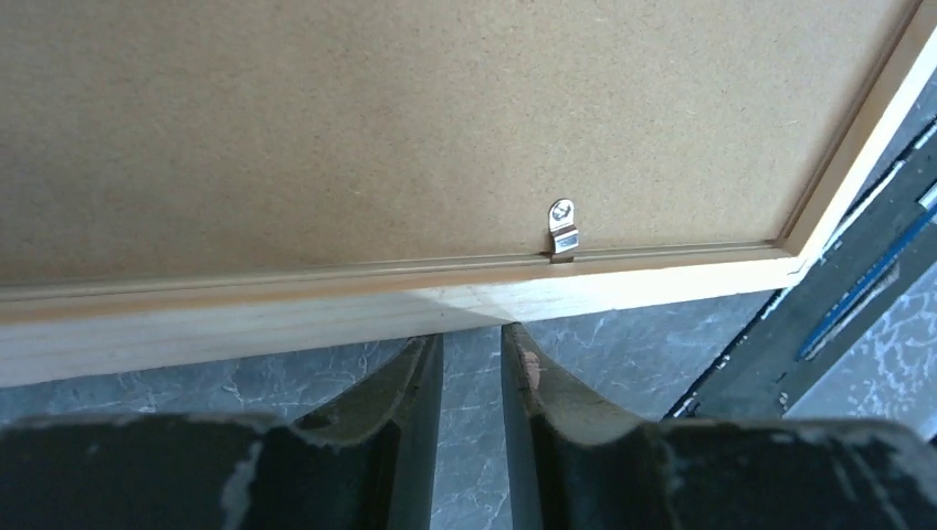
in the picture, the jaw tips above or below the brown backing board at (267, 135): below
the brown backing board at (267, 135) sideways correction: left: 4.2 cm
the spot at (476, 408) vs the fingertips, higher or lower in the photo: lower
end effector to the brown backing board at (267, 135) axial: 0.6 cm
